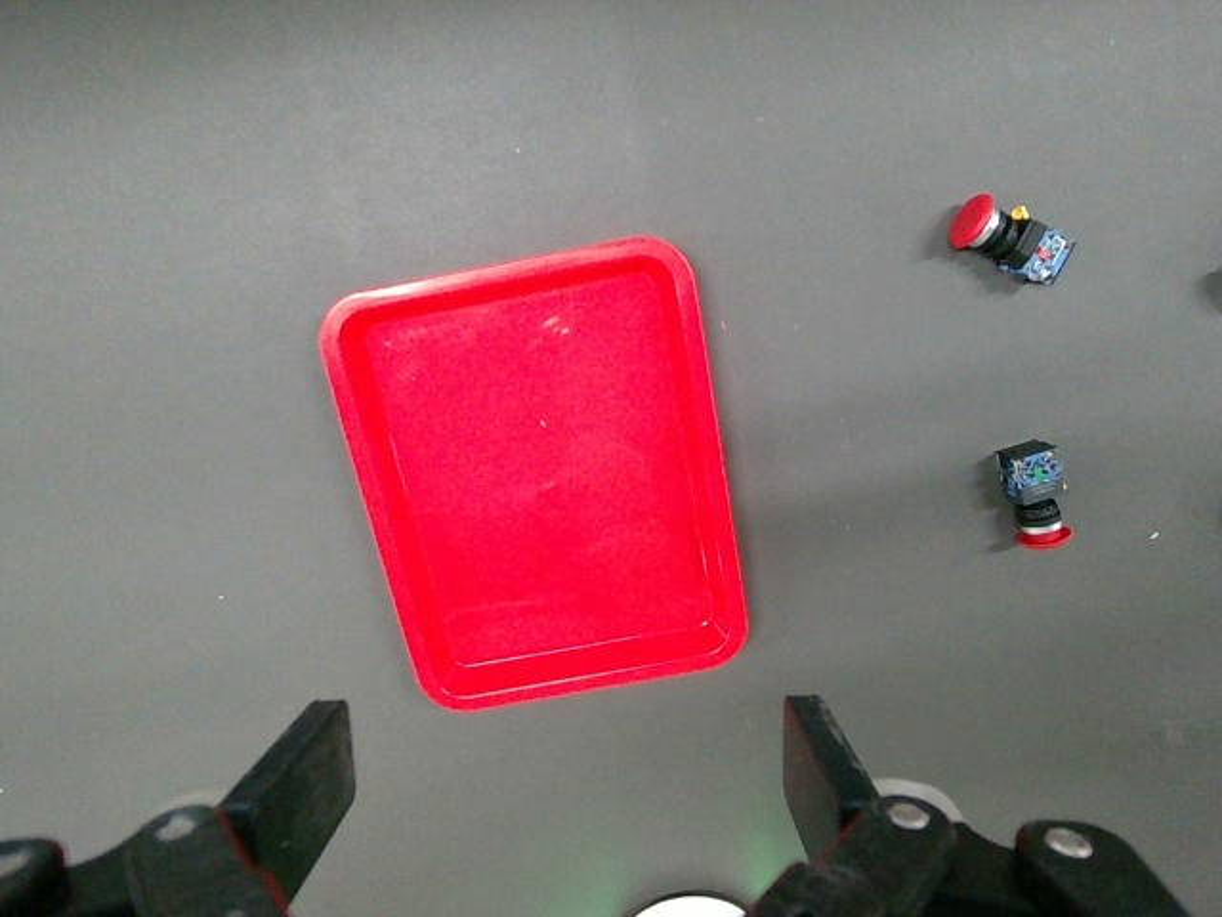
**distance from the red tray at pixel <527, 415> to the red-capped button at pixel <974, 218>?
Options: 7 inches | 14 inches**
14 inches

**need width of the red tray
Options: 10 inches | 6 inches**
10 inches

